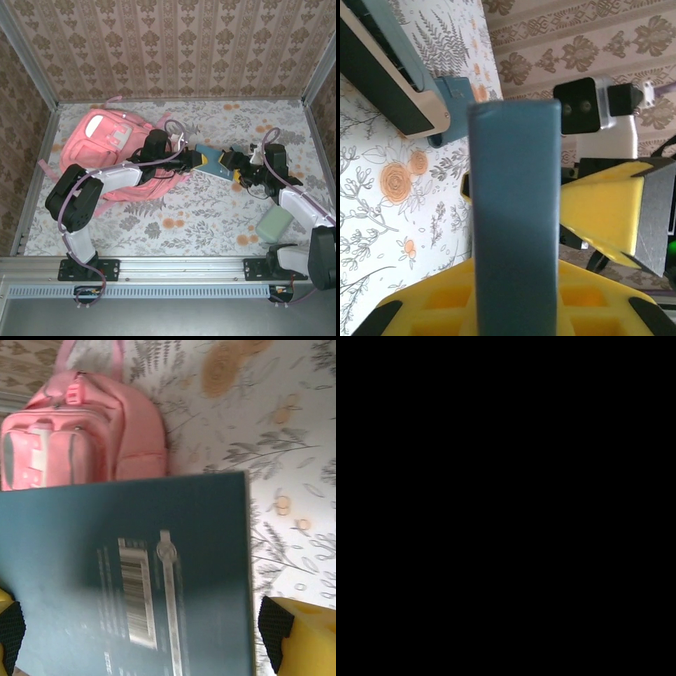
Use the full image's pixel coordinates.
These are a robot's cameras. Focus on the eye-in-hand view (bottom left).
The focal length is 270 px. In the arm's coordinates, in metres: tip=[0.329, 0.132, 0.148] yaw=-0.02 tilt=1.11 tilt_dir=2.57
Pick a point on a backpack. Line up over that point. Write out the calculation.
Backpack: pixel (80, 431)
Where the gripper would land: (141, 612)
Error right in the image ≈ -0.247 m
Error up in the image ≈ 0.146 m
Image right, in the arm's axes = (cos(yaw), sin(yaw)) = (cos(-0.02), sin(-0.02)) = (1.000, -0.020)
Image up, in the arm's axes = (-sin(yaw), cos(yaw)) = (0.020, 1.000)
Move = error right · image right + error up · image up = -0.247 · (1.000, -0.020) + 0.146 · (0.020, 1.000) = (-0.244, 0.151) m
Goal = tip + move = (0.329, 0.132) + (-0.244, 0.151) = (0.085, 0.283) m
Distance to move = √((-0.244)² + 0.151²) = 0.287 m
Lined up to begin with (within 0.02 m)? 0.287 ≥ 0.02, so no
